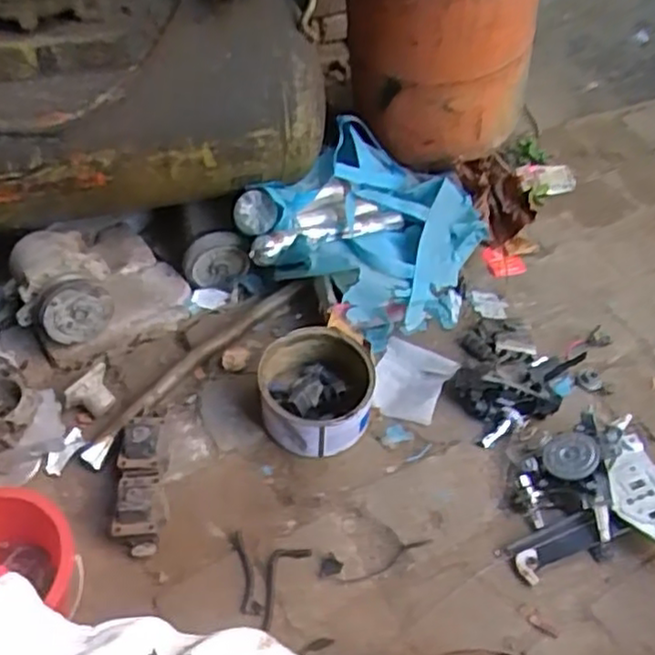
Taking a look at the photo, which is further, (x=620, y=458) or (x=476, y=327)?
(x=476, y=327)

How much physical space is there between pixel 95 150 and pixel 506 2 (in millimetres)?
676

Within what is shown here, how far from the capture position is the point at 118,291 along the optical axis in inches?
44.02

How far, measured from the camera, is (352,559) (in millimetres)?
863

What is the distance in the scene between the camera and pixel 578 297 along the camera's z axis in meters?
1.143

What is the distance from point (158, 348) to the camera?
3.502ft

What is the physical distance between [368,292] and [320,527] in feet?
1.147

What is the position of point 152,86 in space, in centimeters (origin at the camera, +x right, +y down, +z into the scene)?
(-22.7, -31.4, 91.0)

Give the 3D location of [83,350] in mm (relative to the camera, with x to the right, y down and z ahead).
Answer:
(-360, 34, 1033)

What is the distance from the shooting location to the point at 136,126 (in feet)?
3.032

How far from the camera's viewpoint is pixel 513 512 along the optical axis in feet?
2.949

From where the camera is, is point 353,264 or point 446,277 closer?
point 353,264

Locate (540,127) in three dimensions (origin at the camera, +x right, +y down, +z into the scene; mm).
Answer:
(452, -425, 1484)

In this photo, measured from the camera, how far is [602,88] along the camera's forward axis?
1599 millimetres

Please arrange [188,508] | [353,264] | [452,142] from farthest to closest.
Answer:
[452,142], [353,264], [188,508]

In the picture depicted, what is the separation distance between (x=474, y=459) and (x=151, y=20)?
0.722m

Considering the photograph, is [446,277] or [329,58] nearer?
[446,277]

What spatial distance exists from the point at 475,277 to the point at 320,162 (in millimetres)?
329

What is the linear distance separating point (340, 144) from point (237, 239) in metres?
0.280

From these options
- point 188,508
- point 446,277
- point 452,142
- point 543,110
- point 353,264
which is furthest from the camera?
point 543,110

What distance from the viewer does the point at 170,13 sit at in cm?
95.5

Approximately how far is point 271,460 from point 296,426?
81 mm

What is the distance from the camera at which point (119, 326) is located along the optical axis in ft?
3.518
